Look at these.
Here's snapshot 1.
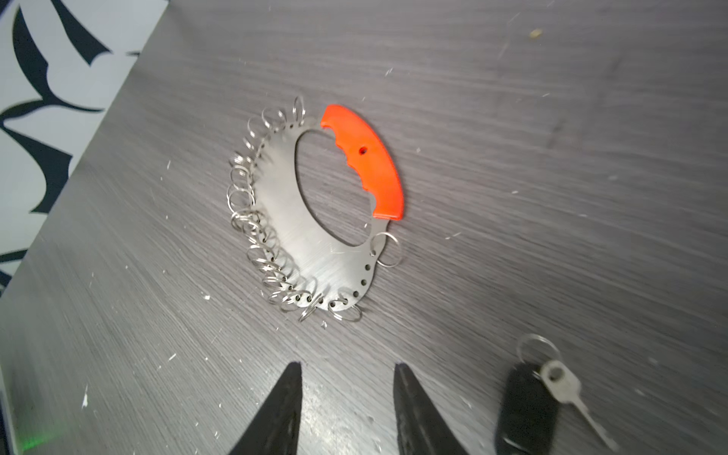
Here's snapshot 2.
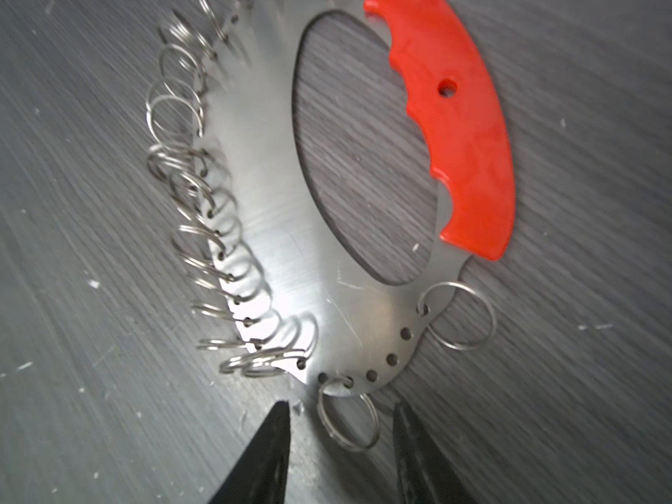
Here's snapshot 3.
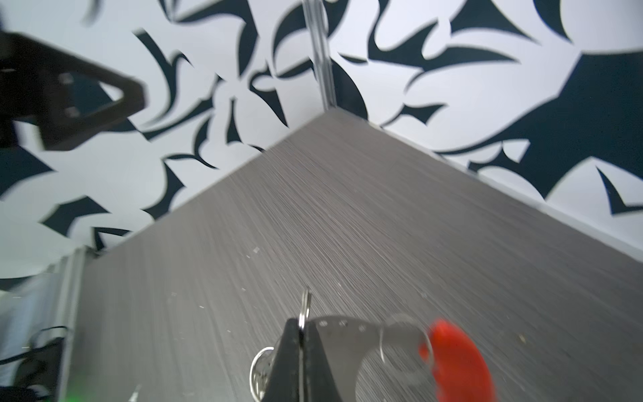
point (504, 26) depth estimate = 11 inches
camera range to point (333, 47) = 23 inches
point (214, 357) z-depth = 12 inches
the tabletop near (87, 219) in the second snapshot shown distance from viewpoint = 6 inches
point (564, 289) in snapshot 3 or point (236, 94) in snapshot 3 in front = point (564, 289) in snapshot 3
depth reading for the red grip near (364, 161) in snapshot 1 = 8 inches
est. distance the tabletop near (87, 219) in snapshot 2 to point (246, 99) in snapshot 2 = 4 inches
